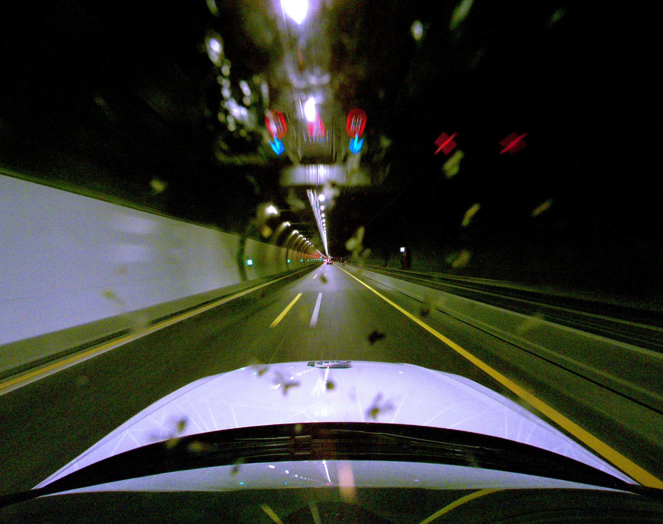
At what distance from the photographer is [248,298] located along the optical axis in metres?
10.7

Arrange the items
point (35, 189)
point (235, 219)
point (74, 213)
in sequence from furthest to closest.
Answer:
point (235, 219) → point (74, 213) → point (35, 189)

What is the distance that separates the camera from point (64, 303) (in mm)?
5836

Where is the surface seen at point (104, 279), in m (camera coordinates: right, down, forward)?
(-6.03, 0.47, 7.04)

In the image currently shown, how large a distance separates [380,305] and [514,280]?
11.3 meters

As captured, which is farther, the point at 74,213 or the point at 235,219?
the point at 235,219

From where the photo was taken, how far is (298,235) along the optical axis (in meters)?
39.4

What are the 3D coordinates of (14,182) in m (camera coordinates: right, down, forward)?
(-5.91, -1.46, 4.87)

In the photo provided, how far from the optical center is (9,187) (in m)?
4.79

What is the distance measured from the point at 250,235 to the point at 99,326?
13999 mm

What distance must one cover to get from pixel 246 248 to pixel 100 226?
41.4 feet

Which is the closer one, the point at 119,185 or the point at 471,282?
the point at 119,185

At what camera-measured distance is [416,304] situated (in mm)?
8874

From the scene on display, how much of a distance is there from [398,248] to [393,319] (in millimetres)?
34871

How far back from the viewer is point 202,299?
9.97 metres

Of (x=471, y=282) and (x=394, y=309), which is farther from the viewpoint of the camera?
(x=471, y=282)

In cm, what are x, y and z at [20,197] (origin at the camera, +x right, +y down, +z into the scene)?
(-596, -121, 502)

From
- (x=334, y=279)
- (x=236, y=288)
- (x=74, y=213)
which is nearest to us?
(x=74, y=213)

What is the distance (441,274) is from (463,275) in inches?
115

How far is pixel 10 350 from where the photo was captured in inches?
169

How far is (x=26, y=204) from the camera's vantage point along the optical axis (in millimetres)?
5137

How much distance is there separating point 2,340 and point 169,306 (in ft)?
13.2

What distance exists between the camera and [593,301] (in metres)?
9.18
